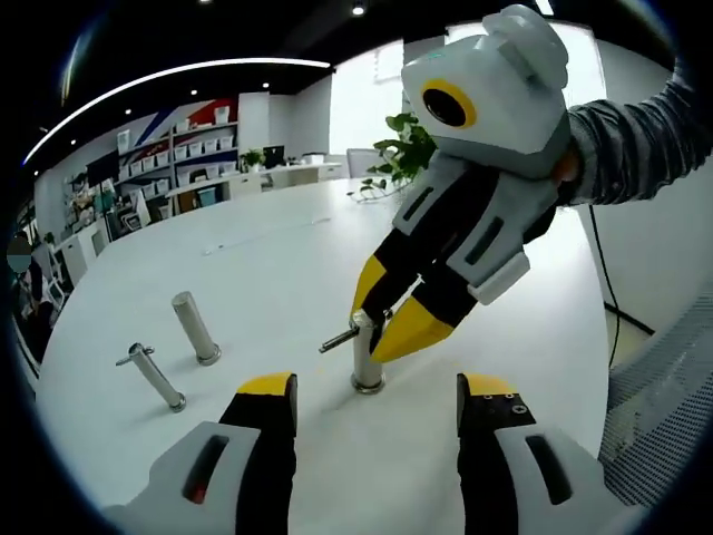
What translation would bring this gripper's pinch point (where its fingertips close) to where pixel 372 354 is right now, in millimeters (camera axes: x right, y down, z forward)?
(-2, -12, 13)

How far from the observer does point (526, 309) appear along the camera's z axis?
0.239 meters

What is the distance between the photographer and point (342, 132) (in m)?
3.711

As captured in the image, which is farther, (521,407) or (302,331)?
(302,331)

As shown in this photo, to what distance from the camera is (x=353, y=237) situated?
421 mm

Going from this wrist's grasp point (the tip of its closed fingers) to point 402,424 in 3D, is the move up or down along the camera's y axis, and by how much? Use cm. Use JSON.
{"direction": "down", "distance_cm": 4.2}

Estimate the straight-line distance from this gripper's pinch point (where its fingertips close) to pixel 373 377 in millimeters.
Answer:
38

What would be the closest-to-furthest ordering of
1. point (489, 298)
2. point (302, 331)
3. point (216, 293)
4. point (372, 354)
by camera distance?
1. point (489, 298)
2. point (372, 354)
3. point (302, 331)
4. point (216, 293)

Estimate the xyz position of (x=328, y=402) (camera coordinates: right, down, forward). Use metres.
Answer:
(-0.030, 0.092, 0.146)

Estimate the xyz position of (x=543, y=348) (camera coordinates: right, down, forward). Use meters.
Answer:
(0.174, 0.076, 0.182)

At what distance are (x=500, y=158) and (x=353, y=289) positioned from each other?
8.53 inches

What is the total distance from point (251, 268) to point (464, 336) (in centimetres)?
29.6

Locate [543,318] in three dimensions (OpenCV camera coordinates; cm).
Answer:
(20.6, 5.4, 22.2)

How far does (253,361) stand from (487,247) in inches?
7.52

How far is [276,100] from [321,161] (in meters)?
2.769

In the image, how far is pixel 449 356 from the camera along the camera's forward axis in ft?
0.610

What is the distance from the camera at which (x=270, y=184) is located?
3.953m

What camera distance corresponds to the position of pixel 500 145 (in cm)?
7.7

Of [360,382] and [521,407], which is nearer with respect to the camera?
[521,407]

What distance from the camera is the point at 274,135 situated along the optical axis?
4558mm

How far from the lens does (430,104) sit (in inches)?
3.27

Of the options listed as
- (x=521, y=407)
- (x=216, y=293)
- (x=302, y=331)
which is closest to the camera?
(x=521, y=407)

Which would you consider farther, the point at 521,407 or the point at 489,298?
the point at 489,298

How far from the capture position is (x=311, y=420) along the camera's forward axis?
0.132 meters

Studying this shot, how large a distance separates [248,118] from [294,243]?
5.576 m

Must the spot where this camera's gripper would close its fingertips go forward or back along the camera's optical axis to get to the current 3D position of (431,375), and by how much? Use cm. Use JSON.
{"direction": "forward", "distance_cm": 5.3}

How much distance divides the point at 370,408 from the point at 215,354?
14.1cm
